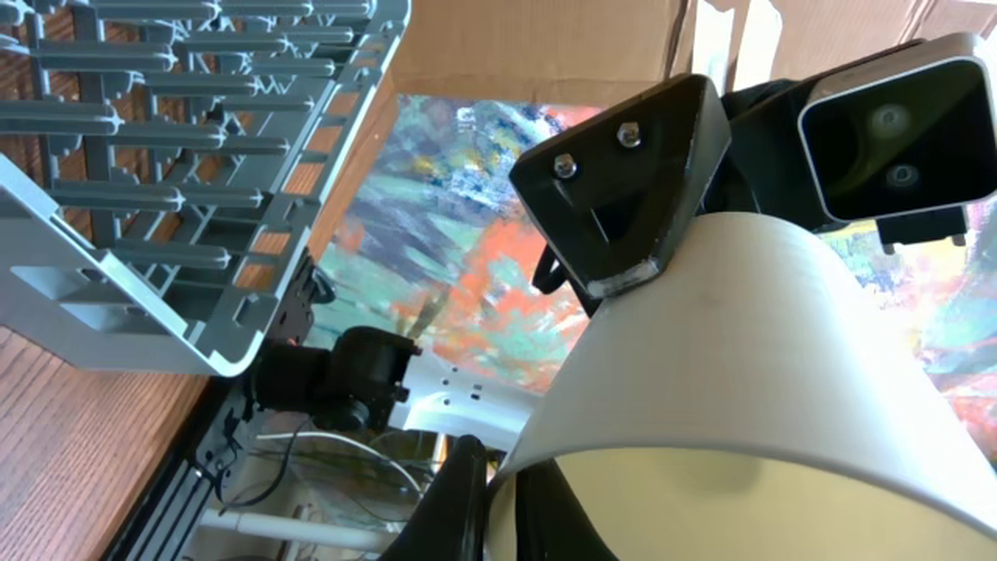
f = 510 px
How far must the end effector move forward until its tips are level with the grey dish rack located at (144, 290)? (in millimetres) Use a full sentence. The approach-axis offset between the TCP and the grey dish rack located at (144, 290) is 149 millimetres.
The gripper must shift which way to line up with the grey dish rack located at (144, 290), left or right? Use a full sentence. To reach the grey dish rack located at (144, 290), the hand has to go left.
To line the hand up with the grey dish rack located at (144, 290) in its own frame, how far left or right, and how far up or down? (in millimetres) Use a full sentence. The alignment correction needed for the grey dish rack located at (144, 290) in the gripper's frame is 175 millimetres left and 41 millimetres down.
